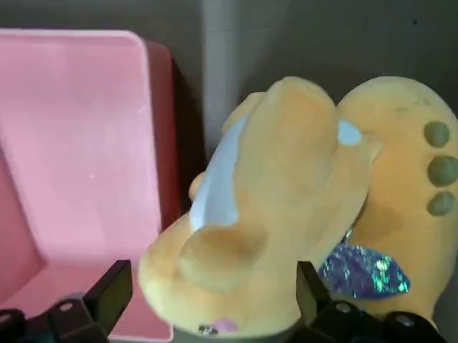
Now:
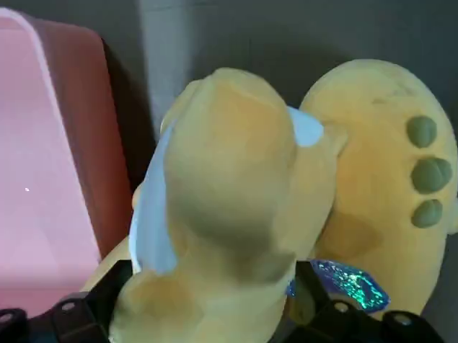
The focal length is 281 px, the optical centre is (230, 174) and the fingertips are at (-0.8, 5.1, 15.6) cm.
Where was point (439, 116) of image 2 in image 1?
[452, 122]
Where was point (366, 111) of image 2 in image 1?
[391, 117]
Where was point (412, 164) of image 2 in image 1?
[429, 160]
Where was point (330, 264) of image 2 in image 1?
[359, 249]
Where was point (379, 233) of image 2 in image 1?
[399, 218]
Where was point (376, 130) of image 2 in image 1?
[398, 132]
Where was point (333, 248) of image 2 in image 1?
[363, 234]
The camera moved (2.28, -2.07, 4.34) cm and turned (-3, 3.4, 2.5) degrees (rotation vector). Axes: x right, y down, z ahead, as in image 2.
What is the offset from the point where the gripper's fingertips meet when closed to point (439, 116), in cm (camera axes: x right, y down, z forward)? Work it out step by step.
Match in image 1: (452, 122)
Lens distortion: small
Without the rotation = (452, 122) rotated by (3, -3.4, -2.5) degrees = (426, 100)
Disparity in y = 100 - 116 = -16 px
Pixels from centre = 100 - 174 = -74 px
Depth = (focal length · move down - pixels from centre · move ahead) / disparity = (281 · (-2.07) - (-74) · 4.34) / (-16) = (-581.67 - (-321.16)) / (-16) = -260.51 / (-16) = 16.3 cm
Right of the camera ≈ 12.3 cm
Down from the camera ≈ -3.4 cm
Offset = (right, down, depth) - fingertips = (12.3, -3.4, 16.3) - (-0.8, 5.1, 15.6) = (13.1, -8.5, 0.7) cm
Between the fingers? no
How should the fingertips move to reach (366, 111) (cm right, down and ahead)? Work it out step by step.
Match in image 1: (391, 117)
Lens distortion: small
Without the rotation = (391, 117) rotated by (3, -3.4, -2.5) degrees = (369, 97)
Disparity in y = 97 - 111 = -14 px
Pixels from centre = 97 - 174 = -77 px
Depth = (focal length · move down - pixels from centre · move ahead) / disparity = (281 · (-2.07) - (-77) · 4.34) / (-14) = (-581.67 - (-334.18)) / (-14) = -247.49 / (-14) = 17.7 cm
Right of the camera = (x - centre x) · depth / focal length = (366 - 230) · 17.7 / 281 = 8.6 cm
Down from the camera = (y - centre y) · depth / focal length = (111 - 174) · 17.7 / 281 = -4.0 cm
Offset = (right, down, depth) - fingertips = (8.6, -4.0, 17.7) - (-0.8, 5.1, 15.6) = (9.4, -9.1, 2.1) cm
Between the fingers? no
